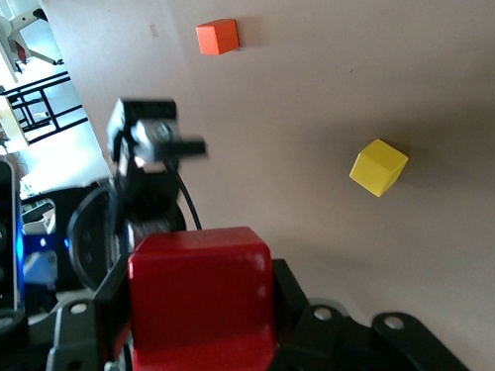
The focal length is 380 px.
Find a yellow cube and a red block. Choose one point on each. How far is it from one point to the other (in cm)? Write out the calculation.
Yellow cube: pixel (380, 166), depth ≈ 50.1 cm
Red block: pixel (201, 288), depth ≈ 13.3 cm
Difference in the image plane ≈ 20.5 cm
Depth difference = 50.1 − 13.3 = 36.8 cm
Distance = √(difference in the image plane² + depth difference²) = √(20.5² + 36.8²) = 42.1 cm
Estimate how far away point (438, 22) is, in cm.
41.9
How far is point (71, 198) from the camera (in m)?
0.273
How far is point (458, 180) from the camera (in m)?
0.476
